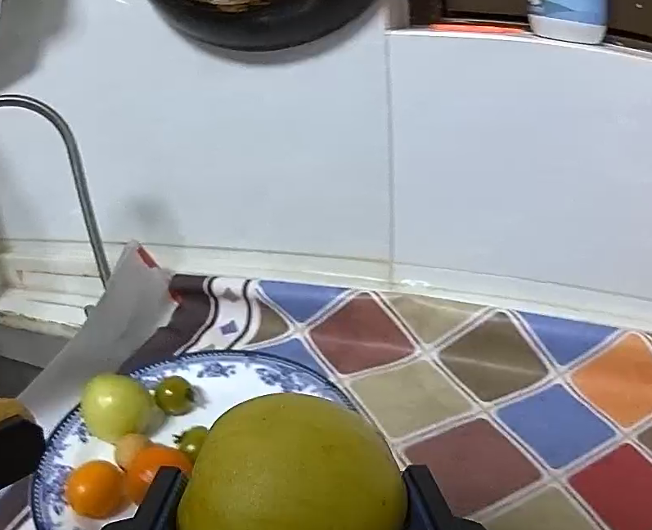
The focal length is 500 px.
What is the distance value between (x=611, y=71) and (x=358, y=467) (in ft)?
1.087

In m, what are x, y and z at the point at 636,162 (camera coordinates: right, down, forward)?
(0.226, -0.083, 0.315)

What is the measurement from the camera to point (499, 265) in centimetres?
38.7

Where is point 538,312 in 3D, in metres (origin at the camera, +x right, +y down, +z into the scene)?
(0.165, 0.033, 0.366)

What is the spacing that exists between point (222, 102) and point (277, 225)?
11.7cm

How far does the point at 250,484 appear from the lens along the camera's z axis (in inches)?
3.49

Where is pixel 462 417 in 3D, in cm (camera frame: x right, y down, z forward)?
(9.6, 10.3, 33.1)

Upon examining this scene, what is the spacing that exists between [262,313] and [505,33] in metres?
0.308

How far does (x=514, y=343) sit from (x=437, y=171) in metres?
0.142

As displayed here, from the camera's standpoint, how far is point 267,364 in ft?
1.238

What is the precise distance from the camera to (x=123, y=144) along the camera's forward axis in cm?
45.1

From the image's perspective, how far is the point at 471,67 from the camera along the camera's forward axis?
0.330 metres

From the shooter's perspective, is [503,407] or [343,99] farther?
[343,99]

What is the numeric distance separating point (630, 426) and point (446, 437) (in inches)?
5.66

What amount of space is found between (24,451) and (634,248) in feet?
1.312

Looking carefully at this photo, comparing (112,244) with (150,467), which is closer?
(150,467)

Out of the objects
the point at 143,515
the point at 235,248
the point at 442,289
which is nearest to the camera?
the point at 143,515

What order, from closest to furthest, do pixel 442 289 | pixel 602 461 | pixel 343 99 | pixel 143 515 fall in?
1. pixel 143 515
2. pixel 602 461
3. pixel 343 99
4. pixel 442 289

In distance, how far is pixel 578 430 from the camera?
0.310 metres

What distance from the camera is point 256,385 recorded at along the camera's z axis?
36.1 centimetres

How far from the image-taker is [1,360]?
45.6 cm

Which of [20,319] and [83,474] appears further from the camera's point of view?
[20,319]

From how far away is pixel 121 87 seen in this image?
42.4cm
